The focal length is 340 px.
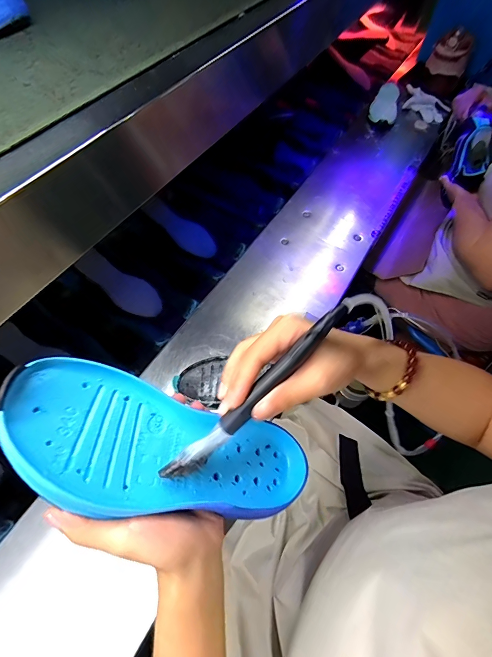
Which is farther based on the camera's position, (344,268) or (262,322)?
(344,268)

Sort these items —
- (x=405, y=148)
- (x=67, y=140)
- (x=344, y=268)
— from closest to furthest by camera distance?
(x=67, y=140) < (x=344, y=268) < (x=405, y=148)

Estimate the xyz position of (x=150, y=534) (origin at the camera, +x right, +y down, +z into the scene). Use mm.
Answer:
(-62, 134, 244)

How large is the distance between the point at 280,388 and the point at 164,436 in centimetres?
10.2

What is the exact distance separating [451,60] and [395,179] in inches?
26.02

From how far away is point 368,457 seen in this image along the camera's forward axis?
22.20 inches

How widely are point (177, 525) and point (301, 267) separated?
1.918 ft

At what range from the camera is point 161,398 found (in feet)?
0.934

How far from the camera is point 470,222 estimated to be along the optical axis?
2.494 feet

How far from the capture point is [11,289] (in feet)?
1.530

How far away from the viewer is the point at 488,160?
2.322ft

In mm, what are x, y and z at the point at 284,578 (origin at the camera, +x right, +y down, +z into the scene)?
(53, 323, 479)

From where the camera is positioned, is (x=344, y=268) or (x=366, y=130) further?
(x=366, y=130)

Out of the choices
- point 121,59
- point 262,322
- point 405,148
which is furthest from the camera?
point 405,148

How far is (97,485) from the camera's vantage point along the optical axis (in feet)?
0.797

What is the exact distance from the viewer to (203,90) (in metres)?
0.793

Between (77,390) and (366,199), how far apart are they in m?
0.853

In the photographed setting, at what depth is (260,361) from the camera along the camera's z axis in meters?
0.252

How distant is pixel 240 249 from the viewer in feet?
2.690

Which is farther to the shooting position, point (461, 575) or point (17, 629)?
point (17, 629)

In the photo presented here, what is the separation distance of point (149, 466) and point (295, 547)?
0.340 metres

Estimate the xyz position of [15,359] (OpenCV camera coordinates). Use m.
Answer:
(-0.409, 0.051, 0.649)

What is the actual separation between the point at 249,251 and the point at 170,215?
0.205 meters
